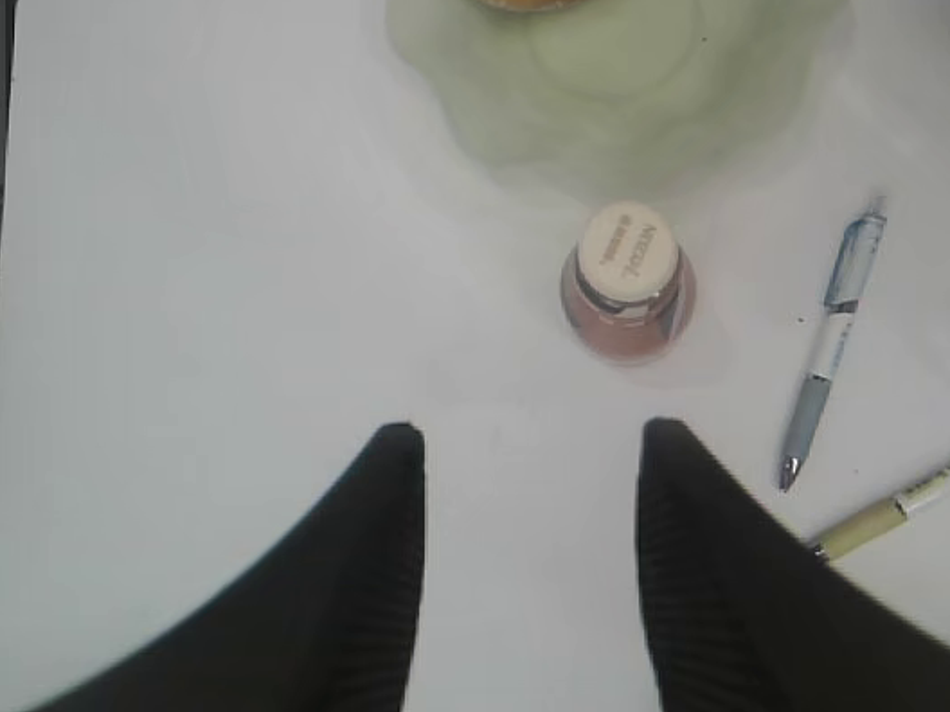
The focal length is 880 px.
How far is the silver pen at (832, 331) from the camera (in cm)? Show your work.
True size ≈ 14.6 cm
Edge pixels: (783, 490), (873, 202)
Size in pixels = √((873 - 783)² + (490 - 202)²) = 302 px
Depth = focal length × true size / size in pixels = 880 × 14.6 / 302 = 42.5 cm
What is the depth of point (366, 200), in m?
0.471
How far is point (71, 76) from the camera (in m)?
0.510
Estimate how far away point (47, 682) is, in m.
0.447
